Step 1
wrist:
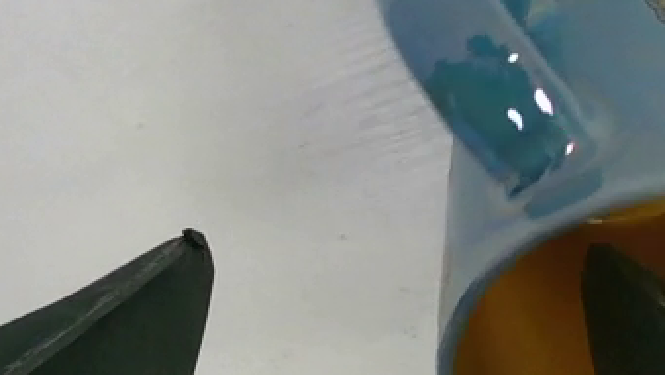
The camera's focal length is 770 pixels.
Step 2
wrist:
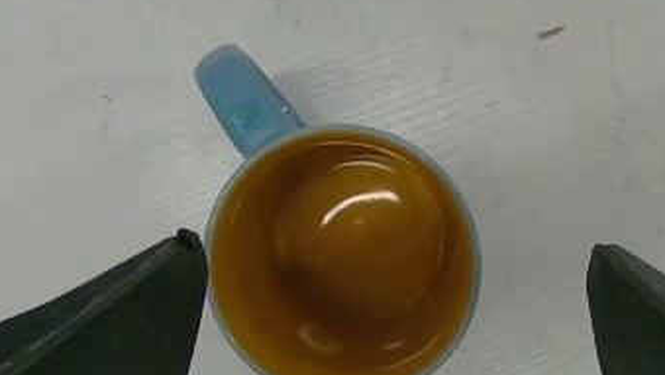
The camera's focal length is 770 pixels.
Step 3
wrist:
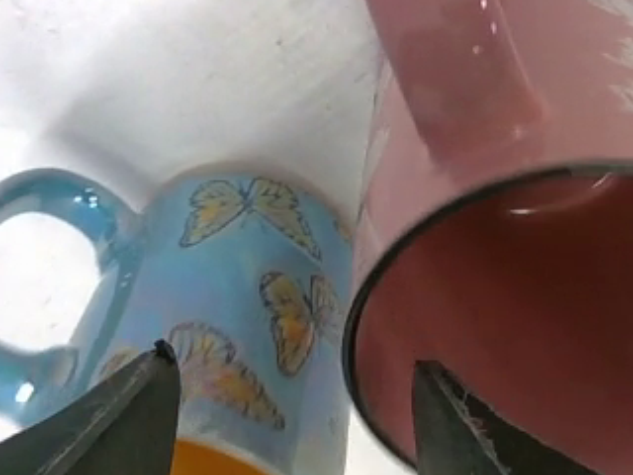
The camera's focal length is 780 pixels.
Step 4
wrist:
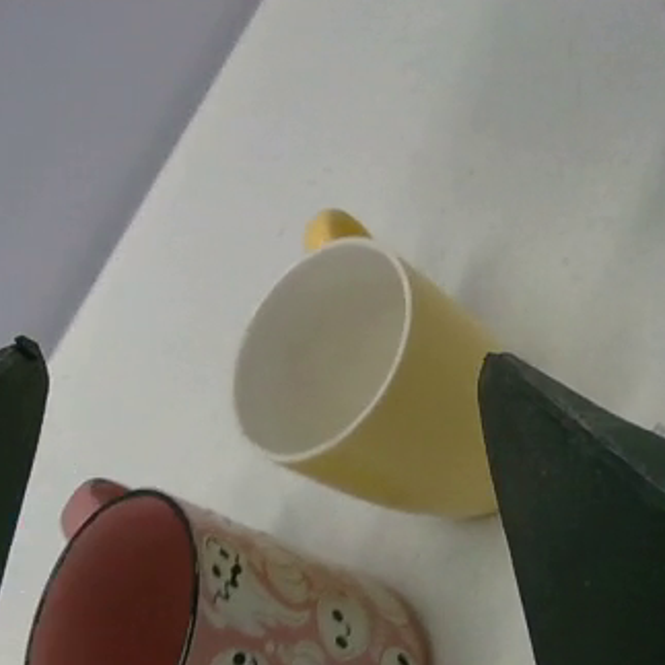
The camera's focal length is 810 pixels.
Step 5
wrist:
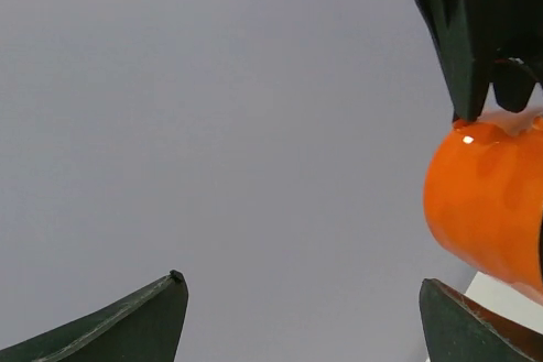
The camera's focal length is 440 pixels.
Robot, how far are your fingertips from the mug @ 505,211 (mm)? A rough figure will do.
85
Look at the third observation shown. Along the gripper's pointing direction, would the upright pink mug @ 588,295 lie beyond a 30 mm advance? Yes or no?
Yes.
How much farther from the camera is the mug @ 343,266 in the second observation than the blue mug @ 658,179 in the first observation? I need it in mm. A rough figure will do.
148
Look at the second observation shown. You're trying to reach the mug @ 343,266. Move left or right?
left
